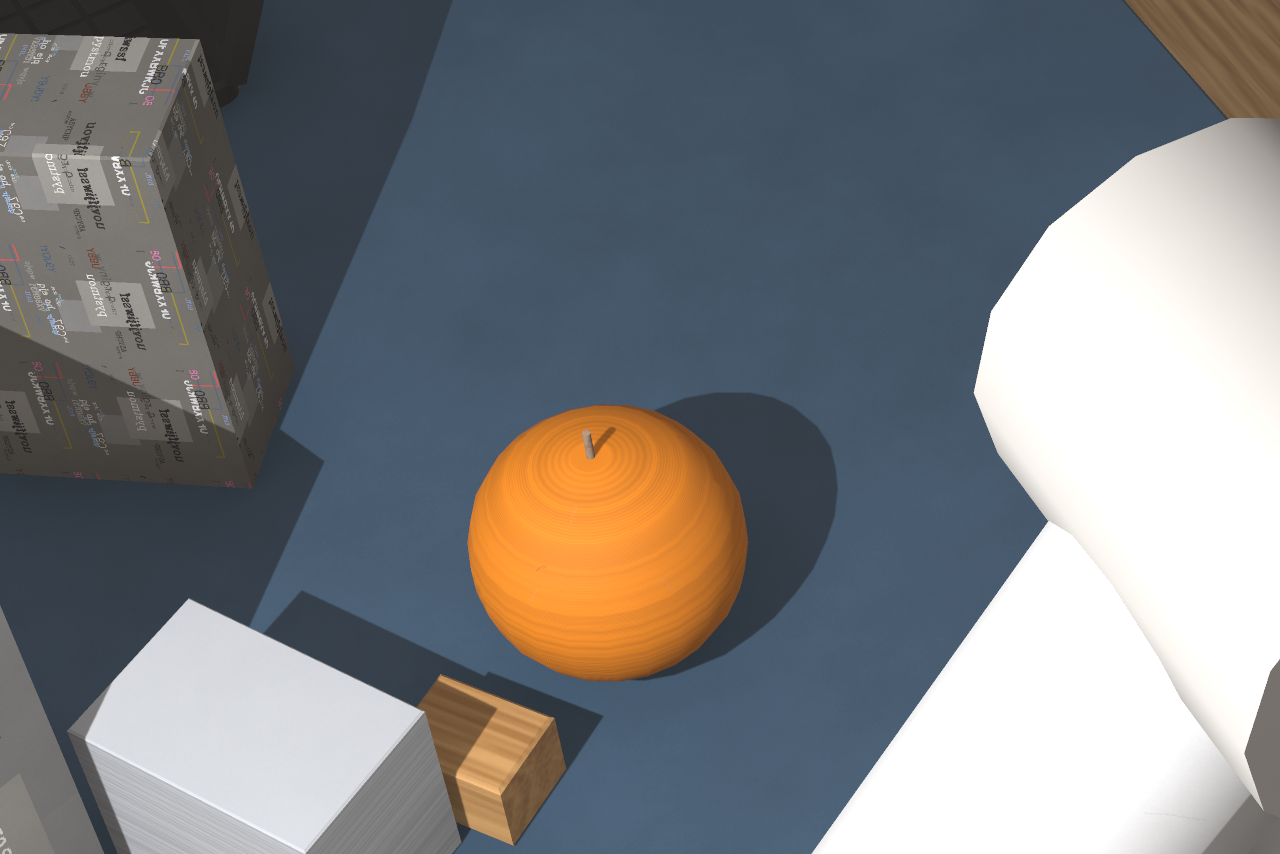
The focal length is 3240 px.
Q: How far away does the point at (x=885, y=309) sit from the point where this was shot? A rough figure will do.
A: Approx. 107 centimetres.
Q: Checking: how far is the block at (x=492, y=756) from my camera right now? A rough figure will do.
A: Approx. 93 centimetres.
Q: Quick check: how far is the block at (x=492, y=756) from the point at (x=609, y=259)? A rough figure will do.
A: Approx. 23 centimetres.
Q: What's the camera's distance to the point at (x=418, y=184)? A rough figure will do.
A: Approx. 114 centimetres.
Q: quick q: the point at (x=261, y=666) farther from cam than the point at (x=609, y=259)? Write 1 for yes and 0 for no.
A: 0
